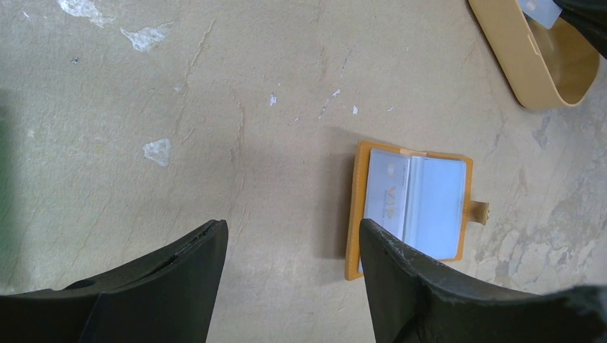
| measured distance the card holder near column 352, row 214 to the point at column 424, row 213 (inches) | 3 |
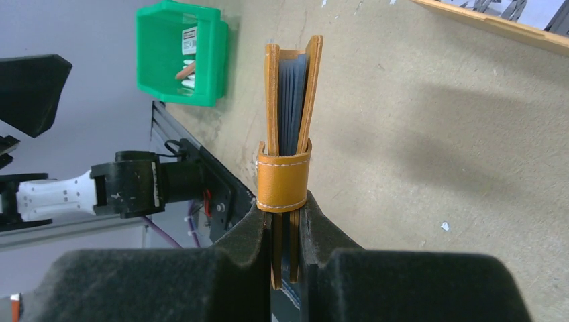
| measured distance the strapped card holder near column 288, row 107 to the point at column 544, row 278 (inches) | 7 |
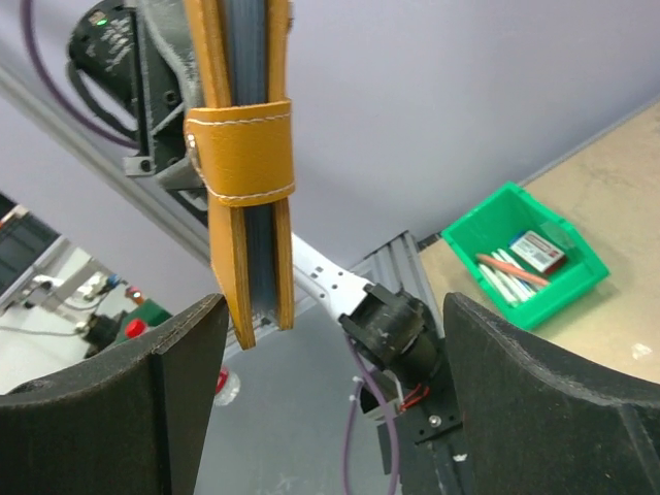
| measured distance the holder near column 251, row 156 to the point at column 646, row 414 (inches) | 3 |
